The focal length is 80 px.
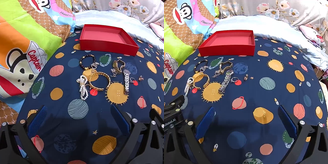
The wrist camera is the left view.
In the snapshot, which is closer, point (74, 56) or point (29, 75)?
point (29, 75)

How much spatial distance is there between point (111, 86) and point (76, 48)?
211 millimetres

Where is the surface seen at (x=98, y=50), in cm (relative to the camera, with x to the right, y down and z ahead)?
(6.6, -12.2, 28.2)

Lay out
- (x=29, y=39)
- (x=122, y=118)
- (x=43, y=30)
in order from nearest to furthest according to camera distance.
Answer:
1. (x=122, y=118)
2. (x=29, y=39)
3. (x=43, y=30)

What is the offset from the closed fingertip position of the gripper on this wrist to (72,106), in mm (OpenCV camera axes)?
(-14, 23, 45)

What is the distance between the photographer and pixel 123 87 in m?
0.20

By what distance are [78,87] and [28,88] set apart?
0.17 m

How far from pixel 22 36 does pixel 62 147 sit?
326 mm

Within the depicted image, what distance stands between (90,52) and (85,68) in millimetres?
89

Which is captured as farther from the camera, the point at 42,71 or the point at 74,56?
the point at 74,56

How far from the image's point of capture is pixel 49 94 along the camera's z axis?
0.19 metres

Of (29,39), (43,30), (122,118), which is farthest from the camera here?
(43,30)

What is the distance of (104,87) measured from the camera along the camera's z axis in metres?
0.20

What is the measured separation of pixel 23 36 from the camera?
162 millimetres

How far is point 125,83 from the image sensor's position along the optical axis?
19.8 cm

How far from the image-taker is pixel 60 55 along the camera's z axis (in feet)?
0.93

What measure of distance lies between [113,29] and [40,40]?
1.378 ft

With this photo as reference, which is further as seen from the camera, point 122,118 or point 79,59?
point 79,59

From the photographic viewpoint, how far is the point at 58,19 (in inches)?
14.40

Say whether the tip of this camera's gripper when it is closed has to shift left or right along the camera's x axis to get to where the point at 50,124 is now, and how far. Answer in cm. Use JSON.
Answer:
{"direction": "left", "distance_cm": 6.6}

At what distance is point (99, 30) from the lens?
0.40 m

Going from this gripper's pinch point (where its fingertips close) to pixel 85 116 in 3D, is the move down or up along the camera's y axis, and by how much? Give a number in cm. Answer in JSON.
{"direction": "down", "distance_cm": 4.2}

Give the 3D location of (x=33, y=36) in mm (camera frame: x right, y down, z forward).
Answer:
(-170, -163, 199)

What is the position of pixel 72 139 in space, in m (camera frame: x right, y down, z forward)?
(-0.019, 0.124, 0.132)

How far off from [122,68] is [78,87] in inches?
6.43

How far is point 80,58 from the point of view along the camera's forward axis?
0.856ft

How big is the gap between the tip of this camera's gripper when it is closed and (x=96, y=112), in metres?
0.06
